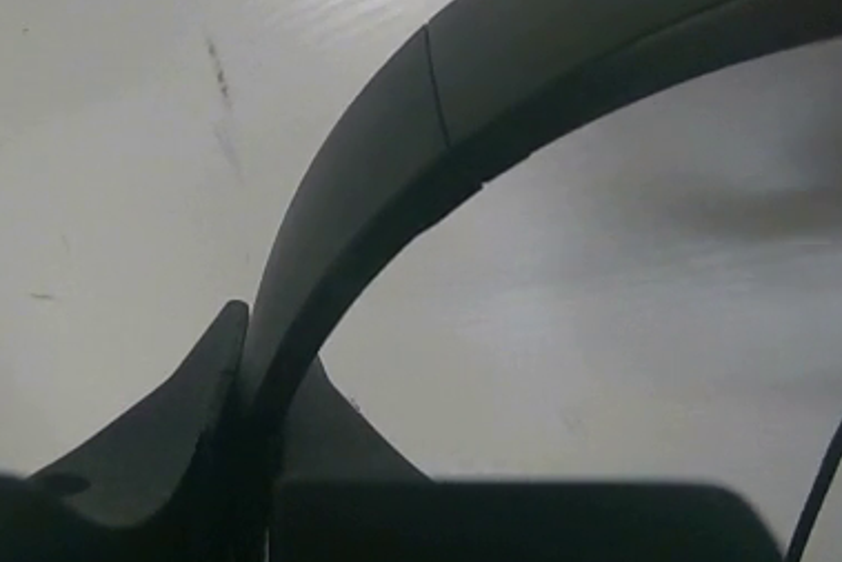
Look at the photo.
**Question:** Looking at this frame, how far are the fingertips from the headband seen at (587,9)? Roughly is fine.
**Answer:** 9 centimeters

